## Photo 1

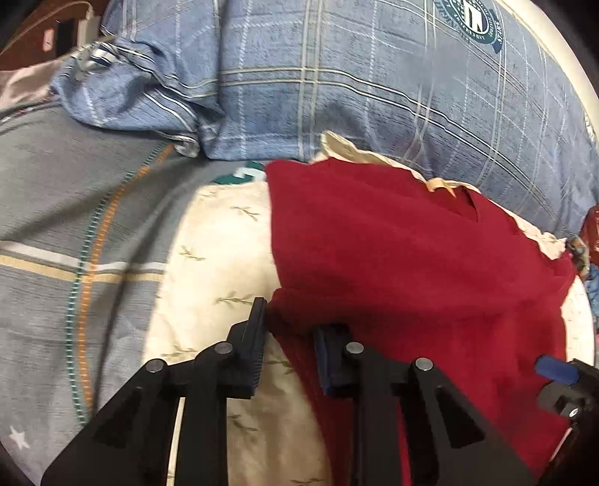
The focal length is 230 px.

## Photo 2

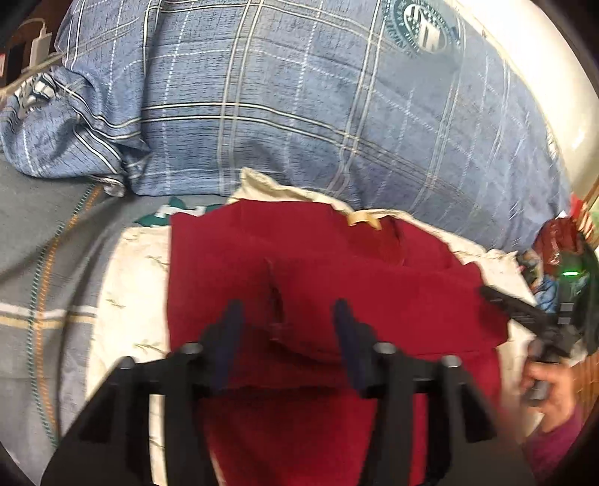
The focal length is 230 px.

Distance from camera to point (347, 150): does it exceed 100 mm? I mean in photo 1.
Yes
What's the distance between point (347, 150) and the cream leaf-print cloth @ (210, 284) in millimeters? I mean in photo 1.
214 mm
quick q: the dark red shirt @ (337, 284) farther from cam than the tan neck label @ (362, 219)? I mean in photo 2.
No
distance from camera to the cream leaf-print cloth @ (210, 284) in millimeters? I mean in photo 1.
150 mm
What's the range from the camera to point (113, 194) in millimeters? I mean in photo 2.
207 mm
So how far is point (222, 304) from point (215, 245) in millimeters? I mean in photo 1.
50 mm
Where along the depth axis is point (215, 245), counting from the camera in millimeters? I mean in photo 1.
170 mm
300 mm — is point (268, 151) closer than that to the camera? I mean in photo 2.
Yes
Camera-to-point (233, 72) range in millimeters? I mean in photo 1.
210 mm
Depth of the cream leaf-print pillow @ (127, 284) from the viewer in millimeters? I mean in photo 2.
166 mm
